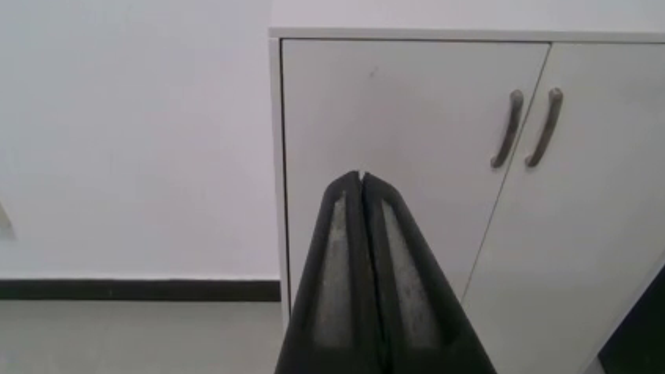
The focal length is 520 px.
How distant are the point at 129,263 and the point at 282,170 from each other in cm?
66.2

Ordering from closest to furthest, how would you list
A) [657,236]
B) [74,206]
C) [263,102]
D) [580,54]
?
[580,54] < [657,236] < [263,102] < [74,206]

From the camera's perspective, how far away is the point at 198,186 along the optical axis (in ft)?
3.013

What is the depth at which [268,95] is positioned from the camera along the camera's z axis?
0.792 metres

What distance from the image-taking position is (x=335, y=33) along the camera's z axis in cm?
44.4

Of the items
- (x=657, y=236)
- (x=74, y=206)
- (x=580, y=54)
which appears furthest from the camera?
(x=74, y=206)

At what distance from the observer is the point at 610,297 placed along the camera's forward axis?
28.75 inches

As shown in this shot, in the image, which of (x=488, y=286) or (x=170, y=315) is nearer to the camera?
(x=488, y=286)

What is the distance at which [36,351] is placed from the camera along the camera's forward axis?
1028mm

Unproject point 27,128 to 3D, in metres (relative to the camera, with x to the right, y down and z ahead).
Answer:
(-0.494, -0.095, 0.824)

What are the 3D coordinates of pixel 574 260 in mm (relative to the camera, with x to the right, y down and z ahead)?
(312, 95, 672)

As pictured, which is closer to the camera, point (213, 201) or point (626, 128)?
point (626, 128)

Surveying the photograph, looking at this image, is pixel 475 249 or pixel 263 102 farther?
pixel 263 102

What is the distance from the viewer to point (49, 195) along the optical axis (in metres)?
0.924

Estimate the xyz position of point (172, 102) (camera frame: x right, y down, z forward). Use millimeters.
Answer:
(-250, -130, 804)

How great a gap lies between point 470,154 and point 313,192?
0.170m

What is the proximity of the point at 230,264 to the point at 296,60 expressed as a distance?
694 mm

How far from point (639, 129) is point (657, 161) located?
5.6cm

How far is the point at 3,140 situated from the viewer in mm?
838

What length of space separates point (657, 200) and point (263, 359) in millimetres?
757

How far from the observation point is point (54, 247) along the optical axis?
3.332 feet

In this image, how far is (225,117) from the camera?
82.5cm

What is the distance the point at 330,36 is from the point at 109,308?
0.909 metres
